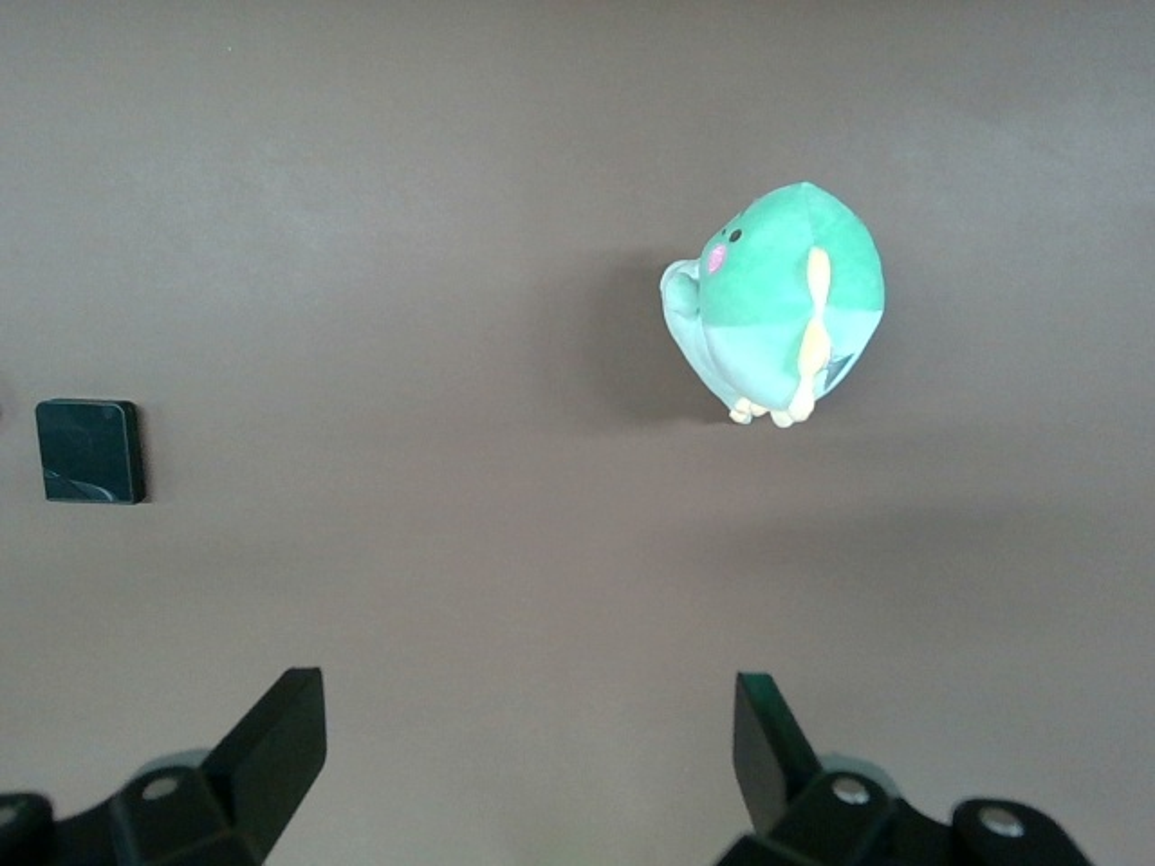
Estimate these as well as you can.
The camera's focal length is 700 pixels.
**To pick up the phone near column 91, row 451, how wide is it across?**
For the phone near column 91, row 451, the width is 78 millimetres.

